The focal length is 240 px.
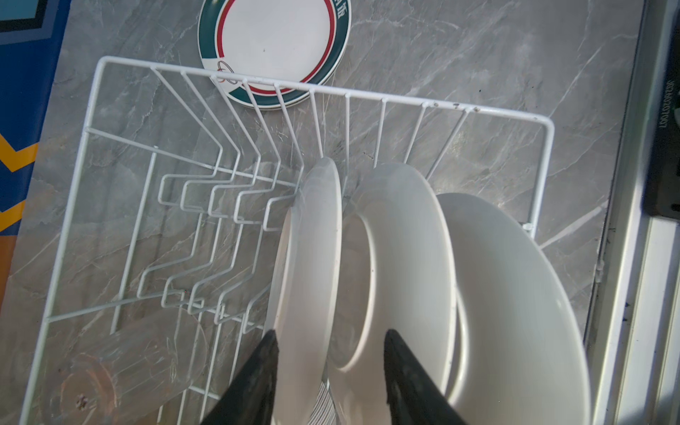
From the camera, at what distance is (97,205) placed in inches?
12.61

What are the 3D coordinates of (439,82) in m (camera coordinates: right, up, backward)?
(0.119, 0.130, -0.263)

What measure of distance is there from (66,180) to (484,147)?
53.7cm

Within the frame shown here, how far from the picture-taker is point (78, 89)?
336mm

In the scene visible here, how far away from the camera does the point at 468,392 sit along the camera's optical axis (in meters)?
0.117

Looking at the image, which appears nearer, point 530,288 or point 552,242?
point 530,288

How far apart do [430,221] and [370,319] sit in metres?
0.058

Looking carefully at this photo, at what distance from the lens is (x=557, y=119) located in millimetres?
244

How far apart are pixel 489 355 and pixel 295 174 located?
0.749 feet

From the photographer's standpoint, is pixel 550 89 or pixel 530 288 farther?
pixel 550 89

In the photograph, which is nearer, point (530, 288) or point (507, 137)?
point (530, 288)

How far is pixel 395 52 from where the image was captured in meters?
0.271

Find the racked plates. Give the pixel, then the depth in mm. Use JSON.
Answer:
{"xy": [404, 239], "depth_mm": 122}

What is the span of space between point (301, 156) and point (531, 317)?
9.35 inches

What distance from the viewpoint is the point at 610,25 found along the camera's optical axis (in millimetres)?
241

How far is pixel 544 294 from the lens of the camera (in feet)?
0.334

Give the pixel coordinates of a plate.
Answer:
(309,258)

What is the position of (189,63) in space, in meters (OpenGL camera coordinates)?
(-0.184, 0.176, -0.309)

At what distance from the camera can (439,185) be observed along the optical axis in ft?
0.846

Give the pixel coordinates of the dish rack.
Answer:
[320, 90]
